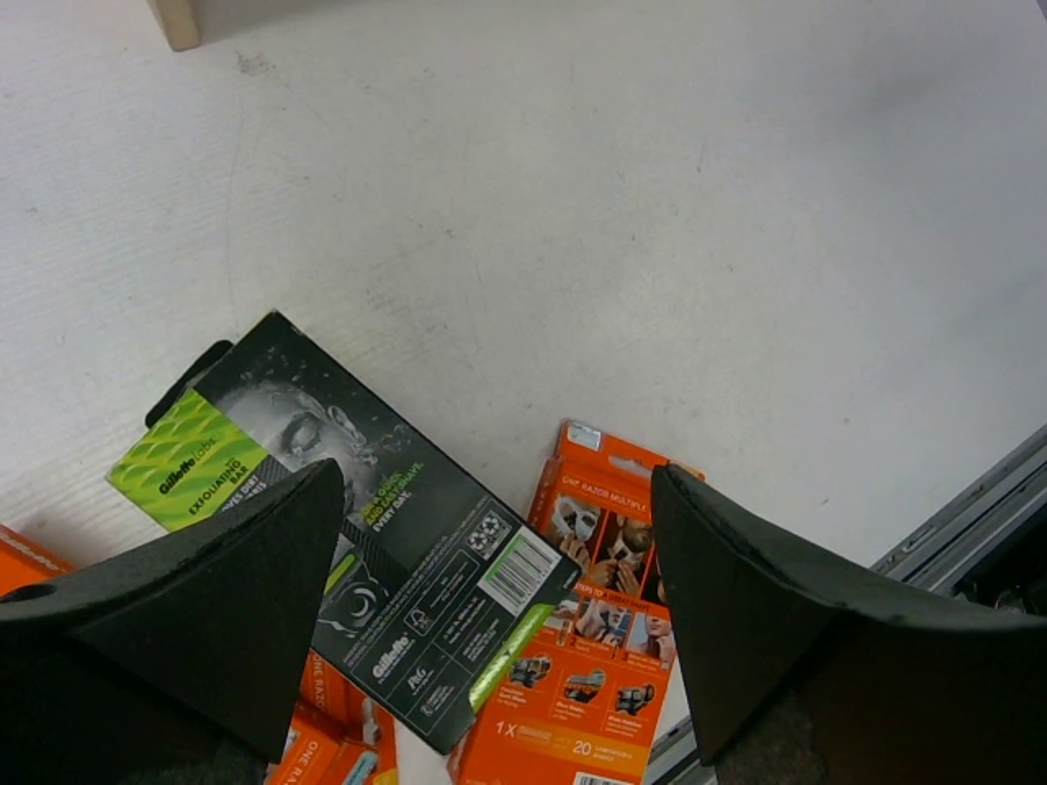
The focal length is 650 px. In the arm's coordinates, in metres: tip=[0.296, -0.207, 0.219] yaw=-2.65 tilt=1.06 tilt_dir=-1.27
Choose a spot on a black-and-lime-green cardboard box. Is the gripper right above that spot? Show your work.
Black-and-lime-green cardboard box: pixel (442, 584)
Spot straight below the gripper: (415, 481)
Gap right in the image ≈ 0.012 m
Gap up in the image ≈ -0.044 m
Image right, in the arm's axes = (cos(yaw), sin(yaw)) = (cos(-2.65), sin(-2.65)) = (-0.882, -0.472)
Image up, in the arm's axes = (-sin(yaw), cos(yaw)) = (0.472, -0.882)
Move = gap right × image right + gap up × image up = 0.012 × (-0.882, -0.472) + (-0.044) × (0.472, -0.882) = (-0.031, 0.033) m
Target = tip + move = (0.296, -0.207) + (-0.031, 0.033) = (0.265, -0.174) m
Length of the move = √((-0.031)² + 0.033²) = 0.045 m
Lined up (within 0.02 m)? 0.045 ≥ 0.02, so no
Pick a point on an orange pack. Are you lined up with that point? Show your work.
Orange pack: pixel (573, 712)
Spot straight below the gripper: (415, 481)
Gap right in the image ≈ 0.091 m
Gap up in the image ≈ -0.118 m
Image right, in the arm's axes = (cos(yaw), sin(yaw)) = (cos(-2.65), sin(-2.65)) = (-0.882, -0.472)
Image up, in the arm's axes = (-sin(yaw), cos(yaw)) = (0.472, -0.882)
Move = gap right × image right + gap up × image up = 0.091 × (-0.882, -0.472) + (-0.118) × (0.472, -0.882) = (-0.136, 0.061) m
Target = tip + move = (0.296, -0.207) + (-0.136, 0.061) = (0.160, -0.146) m
Length of the move = √((-0.136)² + 0.061²) = 0.149 m
Lined up (within 0.02 m)? 0.149 ≥ 0.02, so no
